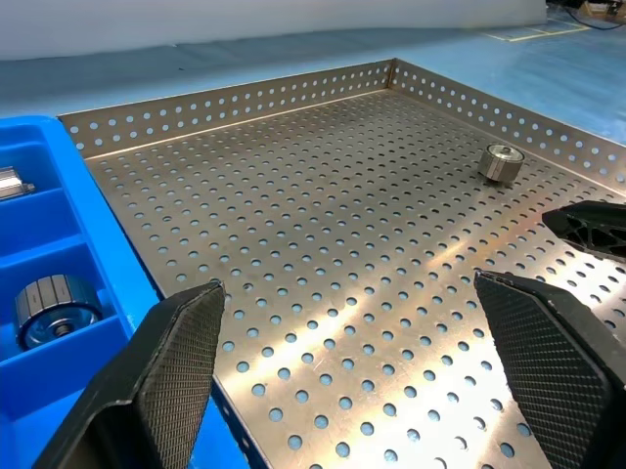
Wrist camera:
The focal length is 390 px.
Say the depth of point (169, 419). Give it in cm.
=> 6.8
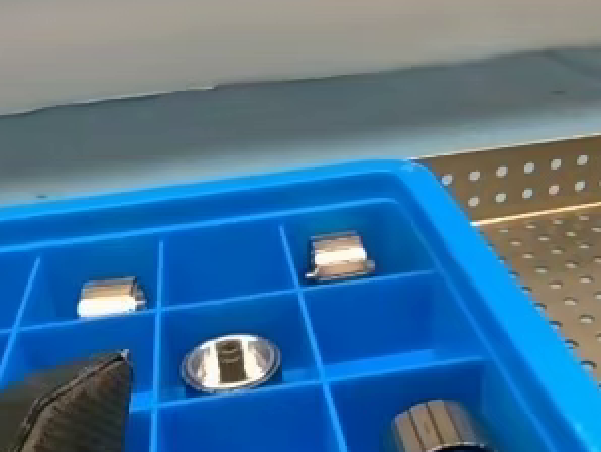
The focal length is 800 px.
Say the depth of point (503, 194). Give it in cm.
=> 47.9
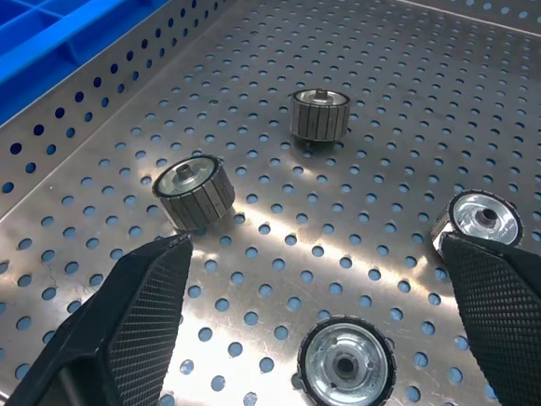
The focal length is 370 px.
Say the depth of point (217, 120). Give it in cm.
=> 29.1
